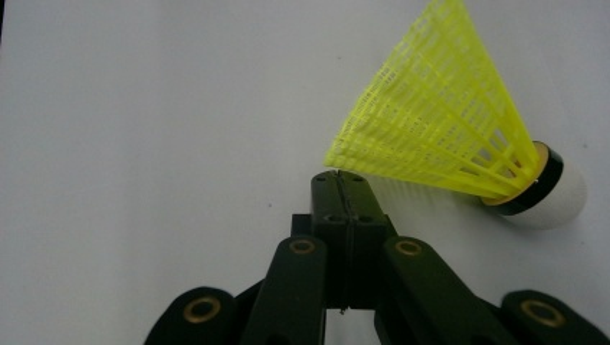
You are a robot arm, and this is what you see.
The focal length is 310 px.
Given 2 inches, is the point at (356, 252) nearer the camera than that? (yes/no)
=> No.
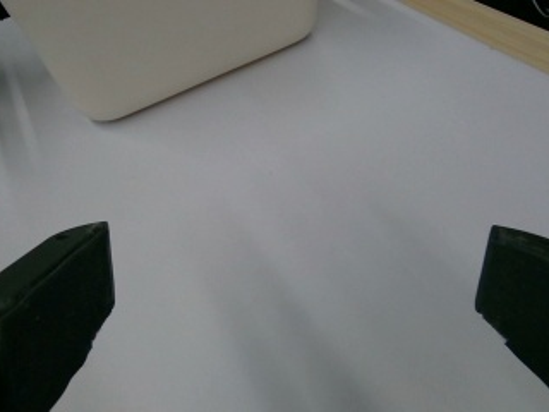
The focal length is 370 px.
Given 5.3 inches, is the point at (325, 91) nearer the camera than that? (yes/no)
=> No.
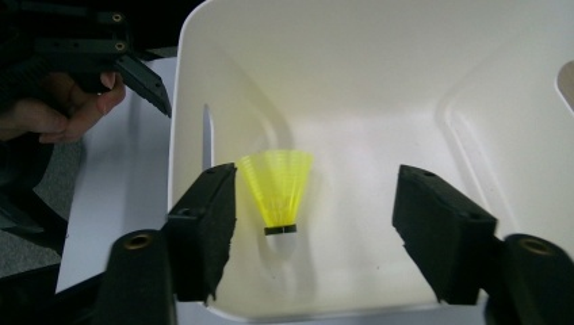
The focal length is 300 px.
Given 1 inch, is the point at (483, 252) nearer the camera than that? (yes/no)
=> No.
